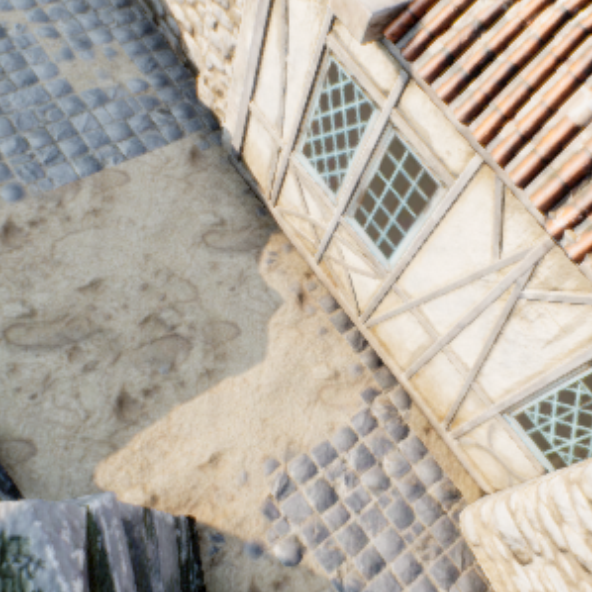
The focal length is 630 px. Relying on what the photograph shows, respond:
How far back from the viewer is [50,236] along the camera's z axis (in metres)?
6.31

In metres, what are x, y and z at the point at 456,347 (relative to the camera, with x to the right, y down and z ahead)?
(1.40, 0.45, 5.32)

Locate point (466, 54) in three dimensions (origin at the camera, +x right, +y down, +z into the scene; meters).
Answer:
(1.10, -1.55, 3.96)

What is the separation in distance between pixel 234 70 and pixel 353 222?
1931 mm

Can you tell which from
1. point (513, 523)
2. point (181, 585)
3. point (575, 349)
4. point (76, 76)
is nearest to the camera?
point (575, 349)

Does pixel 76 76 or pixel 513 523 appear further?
pixel 76 76

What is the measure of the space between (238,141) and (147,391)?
2.71m

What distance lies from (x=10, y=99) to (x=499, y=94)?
5218mm

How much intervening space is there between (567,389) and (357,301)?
2415 mm

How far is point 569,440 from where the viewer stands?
4.68 meters

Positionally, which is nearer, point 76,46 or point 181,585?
point 181,585

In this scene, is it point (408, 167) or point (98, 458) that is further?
point (98, 458)

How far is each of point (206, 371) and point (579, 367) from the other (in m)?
3.31

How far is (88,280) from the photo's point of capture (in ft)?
20.3

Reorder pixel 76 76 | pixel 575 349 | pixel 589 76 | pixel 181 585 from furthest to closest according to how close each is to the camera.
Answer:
pixel 76 76 → pixel 181 585 → pixel 575 349 → pixel 589 76

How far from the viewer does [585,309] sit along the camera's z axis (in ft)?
13.0

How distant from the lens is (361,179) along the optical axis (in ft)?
17.4

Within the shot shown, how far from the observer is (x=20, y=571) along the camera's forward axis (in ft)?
9.13

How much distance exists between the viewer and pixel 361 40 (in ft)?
13.5

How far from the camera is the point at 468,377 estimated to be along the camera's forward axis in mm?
5331

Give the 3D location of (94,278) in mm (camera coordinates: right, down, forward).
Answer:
(-1862, -164, 6213)

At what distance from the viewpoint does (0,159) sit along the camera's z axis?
6572 millimetres

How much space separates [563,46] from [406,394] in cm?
367
